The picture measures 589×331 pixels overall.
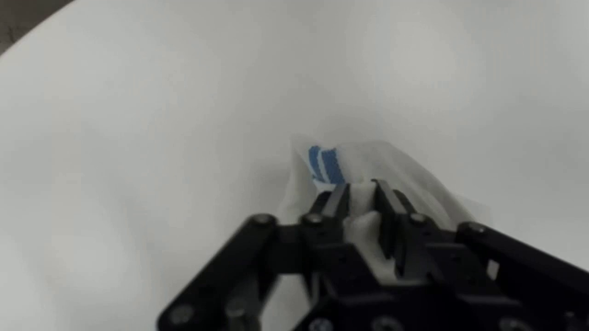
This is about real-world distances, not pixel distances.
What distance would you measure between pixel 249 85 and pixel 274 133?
0.04m

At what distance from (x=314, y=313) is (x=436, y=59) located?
0.844 ft

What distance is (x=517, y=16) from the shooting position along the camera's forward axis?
288 millimetres

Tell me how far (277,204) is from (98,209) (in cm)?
13.3

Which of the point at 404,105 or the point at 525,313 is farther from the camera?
the point at 404,105

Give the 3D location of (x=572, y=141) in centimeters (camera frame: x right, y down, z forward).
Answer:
(23.7, -2.1, 29.0)

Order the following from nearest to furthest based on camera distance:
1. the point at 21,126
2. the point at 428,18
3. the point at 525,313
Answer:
the point at 525,313 < the point at 21,126 < the point at 428,18

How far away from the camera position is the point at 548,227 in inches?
11.22

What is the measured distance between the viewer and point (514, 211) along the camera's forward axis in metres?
0.28

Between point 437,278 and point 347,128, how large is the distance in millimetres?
186

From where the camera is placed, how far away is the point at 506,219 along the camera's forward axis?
11.05 inches

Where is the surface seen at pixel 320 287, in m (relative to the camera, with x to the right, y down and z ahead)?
(0.007, 0.036, 0.100)

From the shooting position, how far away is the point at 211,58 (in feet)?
0.85

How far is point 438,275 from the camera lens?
0.305ft

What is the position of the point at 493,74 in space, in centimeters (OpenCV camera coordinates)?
(16.7, -7.7, 28.5)

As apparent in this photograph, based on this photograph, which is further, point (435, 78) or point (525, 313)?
point (435, 78)

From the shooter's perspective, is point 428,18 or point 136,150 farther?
point 428,18

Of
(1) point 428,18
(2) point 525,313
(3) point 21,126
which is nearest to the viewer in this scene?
(2) point 525,313

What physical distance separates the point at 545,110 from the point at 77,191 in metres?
0.38

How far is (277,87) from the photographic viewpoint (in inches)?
10.41

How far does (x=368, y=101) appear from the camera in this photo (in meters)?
0.27

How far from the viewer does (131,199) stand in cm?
25.4

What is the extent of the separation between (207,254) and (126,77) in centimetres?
14.8
